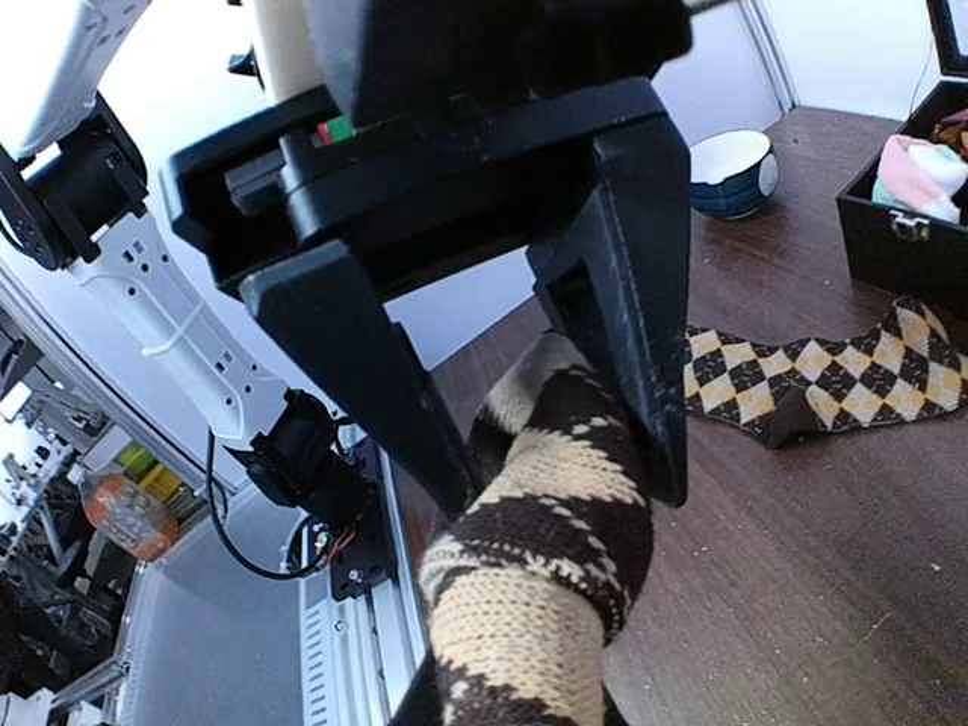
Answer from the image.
Relative to the gripper's current aim, how far over and up or down is the black case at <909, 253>, in inches?

11.2 right and 1.9 up

quick one: wrist camera frame, up or down for the fingers to point at the fabric at <536, 575>

up

Tell me the sideways offset of the fabric at <536, 575> relative to the end effector. (Unit: inches)

0.2 right

